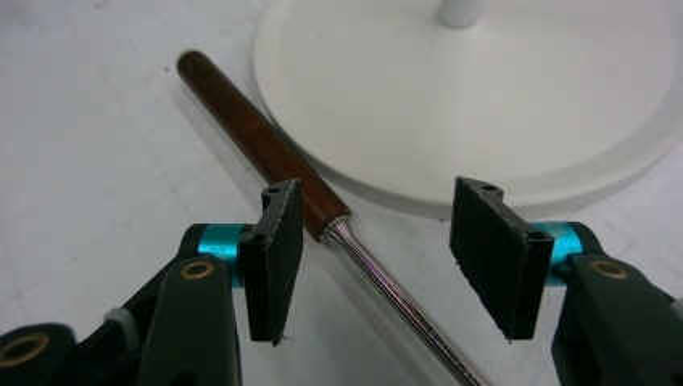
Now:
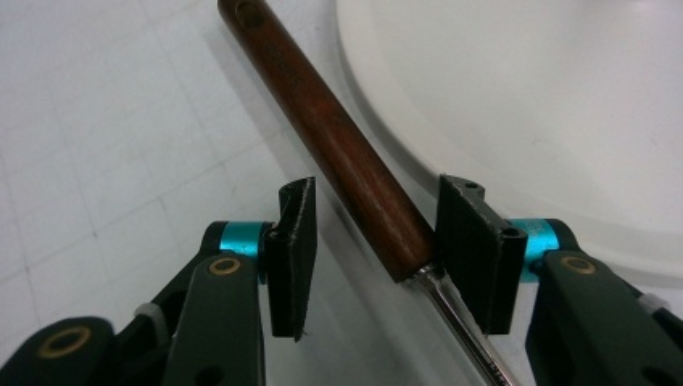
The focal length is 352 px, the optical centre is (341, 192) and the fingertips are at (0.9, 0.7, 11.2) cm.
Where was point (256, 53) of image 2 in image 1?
[205, 96]
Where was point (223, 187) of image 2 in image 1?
[177, 206]
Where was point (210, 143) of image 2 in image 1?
[166, 176]
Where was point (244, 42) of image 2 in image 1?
[196, 90]
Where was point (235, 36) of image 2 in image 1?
[191, 87]
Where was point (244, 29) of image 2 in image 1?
[196, 81]
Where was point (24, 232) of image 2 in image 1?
[16, 266]
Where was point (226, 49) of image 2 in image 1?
[186, 100]
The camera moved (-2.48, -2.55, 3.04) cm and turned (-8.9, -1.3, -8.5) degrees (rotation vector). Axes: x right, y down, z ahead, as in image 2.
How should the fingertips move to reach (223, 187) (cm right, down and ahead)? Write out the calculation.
In image 1: (177, 206)
Lens distortion: small
Corrected for the turn = (177, 206) rotated by (8.9, 1.3, 8.5) degrees = (189, 128)
Disparity in y = 128 - 187 = -59 px
Pixels from centre = 128 - 192 = -64 px
Depth = (focal length * move down - pixels from centre * move ahead) / disparity = (352 * (-2.55) - (-64) * 3.04) / (-59) = (-897.6 - (-194.56)) / (-59) = -703.04 / (-59) = 11.9 cm
Right of the camera = (x - centre x) * depth / focal length = (223 - 341) * 11.9 / 352 = -4.0 cm
Down from the camera = (y - centre y) * depth / focal length = (187 - 192) * 11.9 / 352 = -0.2 cm
Offset = (right, down, depth) - fingertips = (-4.0, -0.2, 11.9) - (0.9, 0.7, 11.2) = (-4.9, -0.9, 0.7) cm
If I closed now, would that point be between the fingertips? maybe
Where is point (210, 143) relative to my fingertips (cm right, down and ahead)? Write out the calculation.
In image 1: (166, 176)
Lens distortion: small
Corrected for the turn = (166, 176) rotated by (8.9, 1.3, 8.5) degrees = (180, 95)
Disparity in y = 95 - 143 = -48 px
Pixels from centre = 95 - 192 = -97 px
Depth = (focal length * move down - pixels from centre * move ahead) / disparity = (352 * (-2.55) - (-97) * 3.04) / (-48) = (-897.6 - (-294.88)) / (-48) = -602.72 / (-48) = 12.6 cm
Right of the camera = (x - centre x) * depth / focal length = (210 - 341) * 12.6 / 352 = -4.7 cm
Down from the camera = (y - centre y) * depth / focal length = (143 - 192) * 12.6 / 352 = -1.8 cm
Offset = (right, down, depth) - fingertips = (-4.7, -1.8, 12.6) - (0.9, 0.7, 11.2) = (-5.6, -2.5, 1.4) cm
If I closed now, would that point be between the fingertips? no
